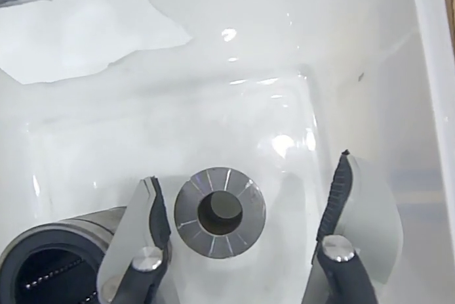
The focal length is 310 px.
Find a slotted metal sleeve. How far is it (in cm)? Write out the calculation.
Location: (219, 220)
Edge pixels: (219, 167), (219, 258)
Size in the image = 258 - 167 = 91 px
Real size ~ 3.8 cm
Distance = focal length * real size / size in the image = 310 * 3.8 / 91 = 12.9 cm
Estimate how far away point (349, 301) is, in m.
0.07
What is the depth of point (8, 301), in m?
0.11
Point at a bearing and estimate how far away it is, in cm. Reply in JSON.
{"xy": [41, 285], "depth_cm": 12.6}
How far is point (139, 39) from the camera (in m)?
0.18
